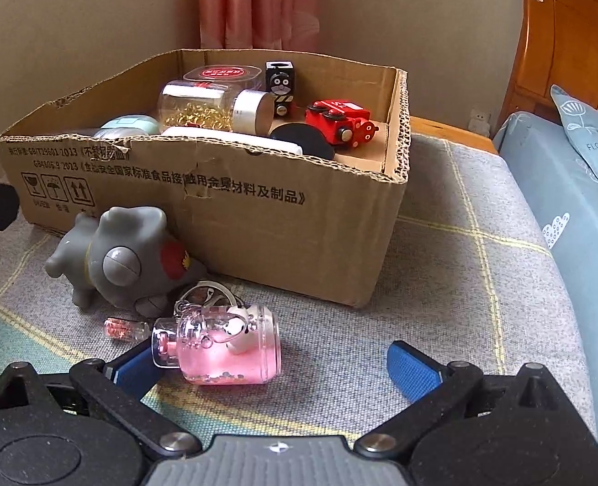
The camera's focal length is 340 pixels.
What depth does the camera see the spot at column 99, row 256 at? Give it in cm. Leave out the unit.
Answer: 13.0
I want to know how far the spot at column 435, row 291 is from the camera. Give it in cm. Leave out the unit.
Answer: 18.3
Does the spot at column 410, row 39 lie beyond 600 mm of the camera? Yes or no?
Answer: yes
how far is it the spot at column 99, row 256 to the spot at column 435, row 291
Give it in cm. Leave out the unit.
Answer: 17.5
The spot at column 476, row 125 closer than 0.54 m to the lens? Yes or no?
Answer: no
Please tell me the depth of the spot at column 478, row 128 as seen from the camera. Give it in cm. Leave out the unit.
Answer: 118.6
